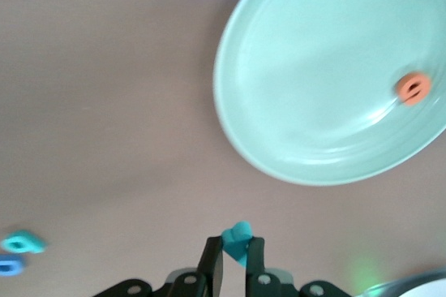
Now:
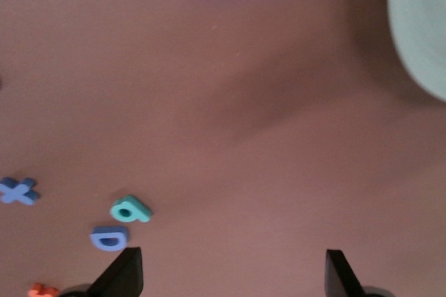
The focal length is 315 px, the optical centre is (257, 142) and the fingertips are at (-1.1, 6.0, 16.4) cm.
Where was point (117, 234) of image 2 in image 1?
[9, 262]
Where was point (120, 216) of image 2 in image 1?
[11, 248]
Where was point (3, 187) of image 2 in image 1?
out of view
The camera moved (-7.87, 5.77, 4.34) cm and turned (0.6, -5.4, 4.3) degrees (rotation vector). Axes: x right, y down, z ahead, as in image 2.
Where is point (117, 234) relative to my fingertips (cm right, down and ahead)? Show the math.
Same point in image 1: (9, 262)
Lens distortion: small
Corrected for the turn = (9, 262) rotated by (-0.6, 5.4, -4.3) degrees = (62, 274)
Disparity in x = 62 − 117 = -55 px
Pixels from centre = 62 − 257 = -195 px
Depth = (focal length × move right − pixels from centre × move ahead) ÷ disparity = (315 × (-7.87) − (-195) × 4.34) ÷ (-55) = (-2479.05 − (-846.3)) ÷ (-55) = -1632.75 ÷ (-55) = 29.7 cm
Right of the camera ≈ -13.3 cm
Down from the camera ≈ 8.8 cm
Offset = (right, down, depth) − fingertips = (-13.3, 8.8, 29.7) − (-1.1, 6.0, 16.4) = (-12.2, 2.8, 13.3) cm
Is that point where the fingertips would close? no
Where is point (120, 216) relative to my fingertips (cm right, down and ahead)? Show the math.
Same point in image 1: (11, 248)
Lens distortion: small
Corrected for the turn = (11, 248) rotated by (-0.6, 5.4, -4.3) degrees = (63, 261)
Disparity in x = 63 − 120 = -57 px
Pixels from centre = 63 − 257 = -194 px
Depth = (focal length × move right − pixels from centre × move ahead) ÷ disparity = (315 × (-7.87) − (-194) × 4.34) ÷ (-57) = (-2479.05 − (-841.96)) ÷ (-57) = -1637.09 ÷ (-57) = 28.7 cm
Right of the camera ≈ -12.6 cm
Down from the camera ≈ 6.9 cm
Offset = (right, down, depth) − fingertips = (-12.6, 6.9, 28.7) − (-1.1, 6.0, 16.4) = (-11.5, 0.9, 12.3) cm
Is that point where the fingertips would close? no
